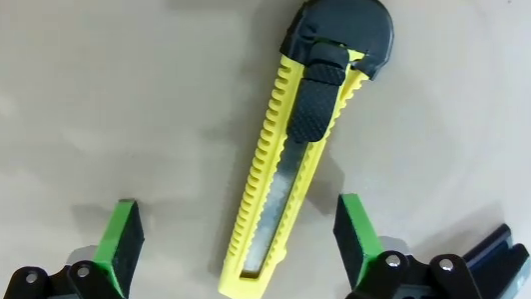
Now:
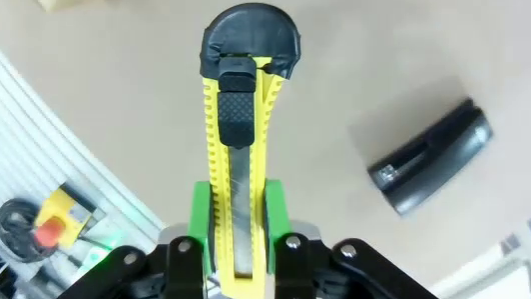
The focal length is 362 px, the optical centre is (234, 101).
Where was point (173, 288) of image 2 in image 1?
on the gripper
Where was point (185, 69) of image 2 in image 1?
[50, 222]
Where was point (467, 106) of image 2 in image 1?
[500, 236]
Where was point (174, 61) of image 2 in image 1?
[29, 208]
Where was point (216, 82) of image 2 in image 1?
moved
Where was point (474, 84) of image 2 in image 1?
[515, 208]
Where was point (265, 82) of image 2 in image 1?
moved
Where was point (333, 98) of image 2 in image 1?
[320, 261]
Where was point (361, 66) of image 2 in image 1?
[375, 214]
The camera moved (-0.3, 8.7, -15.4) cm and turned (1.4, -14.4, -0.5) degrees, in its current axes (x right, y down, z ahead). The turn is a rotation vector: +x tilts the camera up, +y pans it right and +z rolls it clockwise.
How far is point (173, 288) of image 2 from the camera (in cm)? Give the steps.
Match in image 1: it moves with the camera, so can't triangulate
Estimated depth: about 8.6 cm
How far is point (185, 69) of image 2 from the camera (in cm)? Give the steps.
Match in image 1: (50, 222)
Lens distortion: too large to triangulate
Estimated depth: about 31.6 cm
